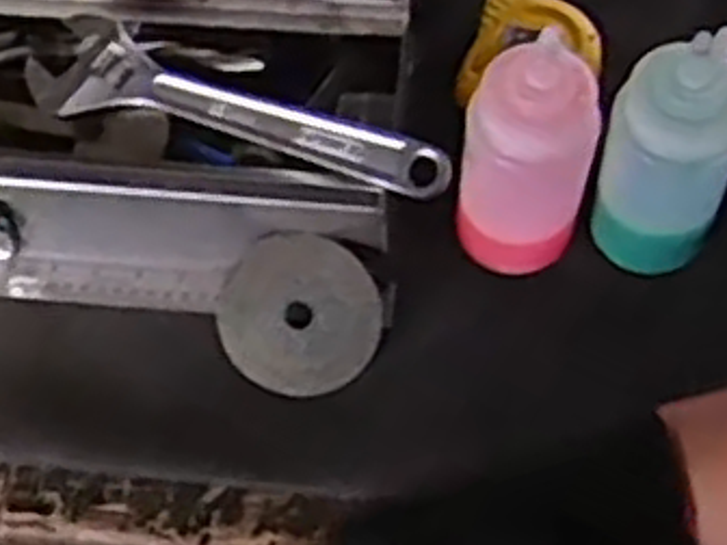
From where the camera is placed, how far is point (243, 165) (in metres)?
0.673

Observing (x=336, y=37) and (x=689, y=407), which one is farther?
(x=336, y=37)

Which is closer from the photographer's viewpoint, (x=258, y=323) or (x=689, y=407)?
(x=689, y=407)

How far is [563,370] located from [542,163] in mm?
132

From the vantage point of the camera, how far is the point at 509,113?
0.599 m

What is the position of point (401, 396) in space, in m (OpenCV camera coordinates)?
(0.020, 0.067, 0.668)

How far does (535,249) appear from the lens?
0.703m

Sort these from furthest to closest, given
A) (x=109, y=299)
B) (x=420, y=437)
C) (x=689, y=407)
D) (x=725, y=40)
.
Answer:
(x=109, y=299) → (x=420, y=437) → (x=725, y=40) → (x=689, y=407)

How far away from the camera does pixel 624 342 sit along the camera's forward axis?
702 mm

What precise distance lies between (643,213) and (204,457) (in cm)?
26.9

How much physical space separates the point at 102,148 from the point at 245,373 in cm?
15.1

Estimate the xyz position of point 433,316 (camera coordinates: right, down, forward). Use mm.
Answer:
(40, 25, 703)

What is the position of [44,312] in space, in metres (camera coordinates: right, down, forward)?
(-0.184, 0.023, 0.724)

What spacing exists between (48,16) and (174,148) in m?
0.115

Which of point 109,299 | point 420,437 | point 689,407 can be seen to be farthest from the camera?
point 109,299

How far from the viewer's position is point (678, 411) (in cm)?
49.4

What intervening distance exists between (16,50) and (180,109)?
4.61 inches

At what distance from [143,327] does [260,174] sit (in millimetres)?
119

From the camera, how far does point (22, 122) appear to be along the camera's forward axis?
70.5cm

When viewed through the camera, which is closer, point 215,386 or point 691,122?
point 691,122

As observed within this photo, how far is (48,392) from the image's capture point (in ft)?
2.285

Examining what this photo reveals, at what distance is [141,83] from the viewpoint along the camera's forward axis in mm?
686

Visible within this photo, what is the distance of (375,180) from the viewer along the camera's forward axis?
647 mm
